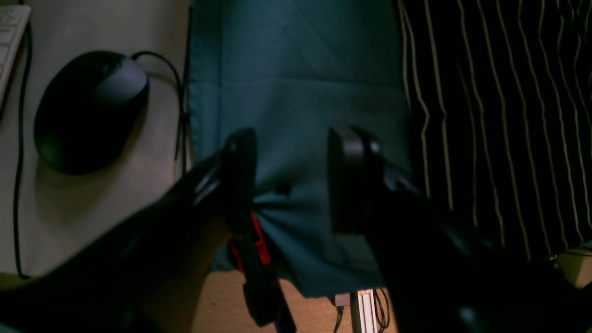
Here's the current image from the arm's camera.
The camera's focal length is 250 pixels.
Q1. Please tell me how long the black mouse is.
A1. Around 0.109 m

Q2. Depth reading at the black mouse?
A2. Around 0.200 m

